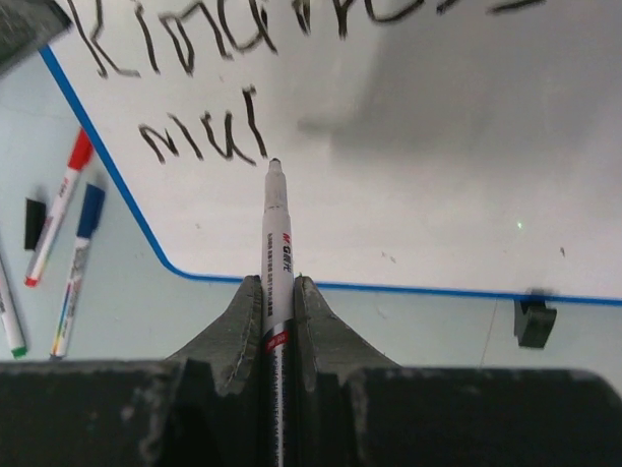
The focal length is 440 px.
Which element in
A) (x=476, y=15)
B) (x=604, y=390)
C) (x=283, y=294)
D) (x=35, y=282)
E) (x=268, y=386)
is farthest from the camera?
(x=35, y=282)

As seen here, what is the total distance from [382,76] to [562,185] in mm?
91

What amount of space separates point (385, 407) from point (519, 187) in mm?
181

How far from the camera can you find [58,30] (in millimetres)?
164

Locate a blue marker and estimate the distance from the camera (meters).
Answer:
[77, 265], 0.323 meters

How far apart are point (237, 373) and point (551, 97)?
0.497ft

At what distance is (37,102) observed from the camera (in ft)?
1.132

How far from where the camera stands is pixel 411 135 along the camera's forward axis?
18.2 cm

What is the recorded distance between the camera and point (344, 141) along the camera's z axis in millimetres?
189

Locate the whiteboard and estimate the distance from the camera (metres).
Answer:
(458, 173), 0.192 metres

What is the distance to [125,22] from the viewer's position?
0.163 meters

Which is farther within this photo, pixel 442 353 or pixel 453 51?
pixel 442 353

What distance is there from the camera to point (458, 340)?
0.889 ft

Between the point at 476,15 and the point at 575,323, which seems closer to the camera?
the point at 476,15

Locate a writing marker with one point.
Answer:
[275,234]

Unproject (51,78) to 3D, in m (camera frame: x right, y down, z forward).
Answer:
(-0.213, -0.127, 0.343)

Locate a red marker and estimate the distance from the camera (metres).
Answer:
(57, 209), 0.327 metres

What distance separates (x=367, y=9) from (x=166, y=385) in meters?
0.145

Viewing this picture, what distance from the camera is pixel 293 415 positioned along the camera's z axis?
0.319 feet

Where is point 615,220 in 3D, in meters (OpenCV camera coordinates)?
(0.133, -0.006, 0.199)

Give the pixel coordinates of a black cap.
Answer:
(35, 222)

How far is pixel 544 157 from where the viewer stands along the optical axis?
0.592 ft
